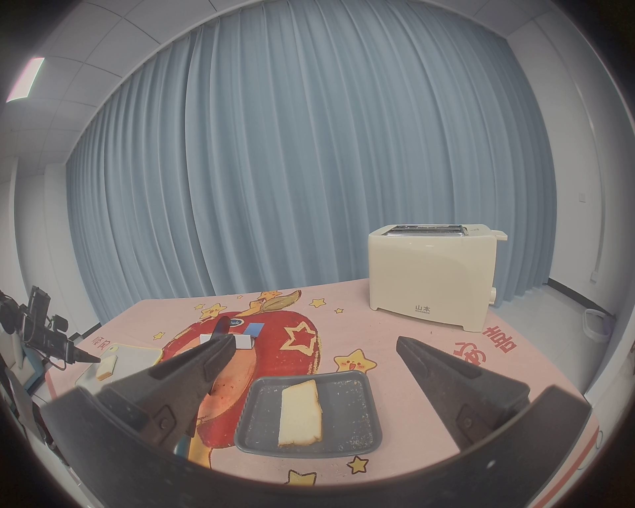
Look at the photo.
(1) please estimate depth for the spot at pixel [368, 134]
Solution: Around 0.807 meters
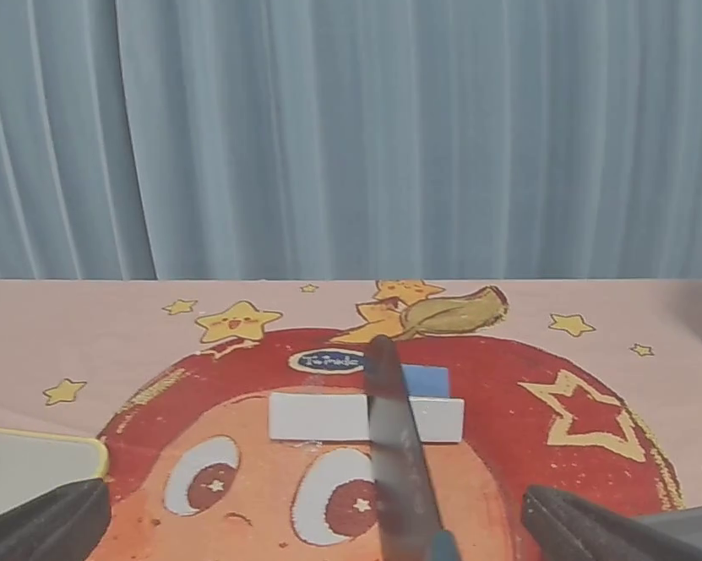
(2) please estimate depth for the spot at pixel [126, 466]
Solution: Around 0.241 meters
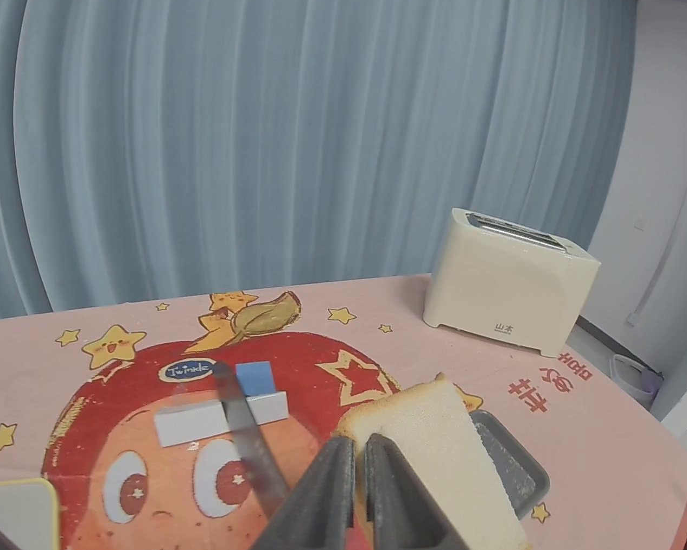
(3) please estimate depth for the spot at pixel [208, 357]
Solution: Around 0.303 meters
